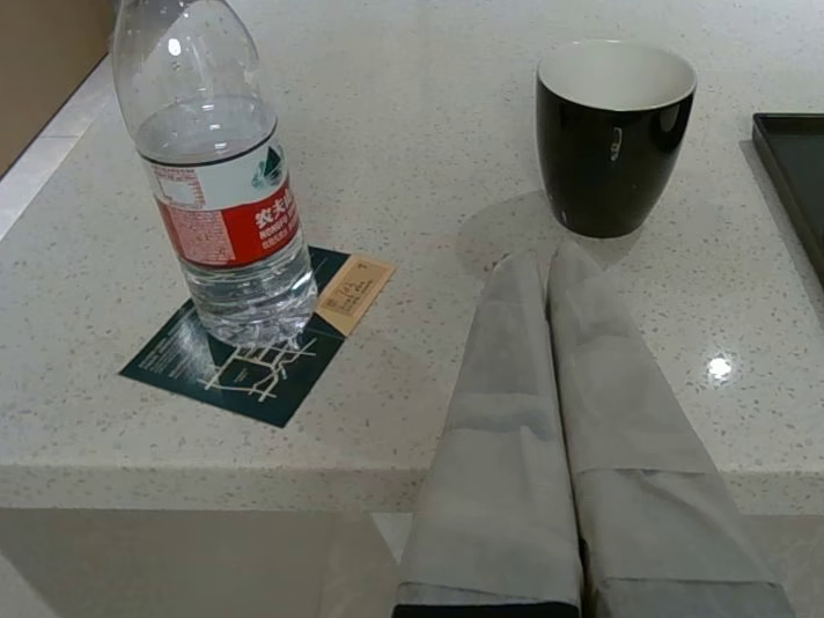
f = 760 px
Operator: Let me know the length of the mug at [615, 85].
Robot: It's 4.8 inches long.
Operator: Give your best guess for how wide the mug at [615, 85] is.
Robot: The mug at [615, 85]: about 3.2 inches.
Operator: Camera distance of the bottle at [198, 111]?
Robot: 12.1 inches, roughly.
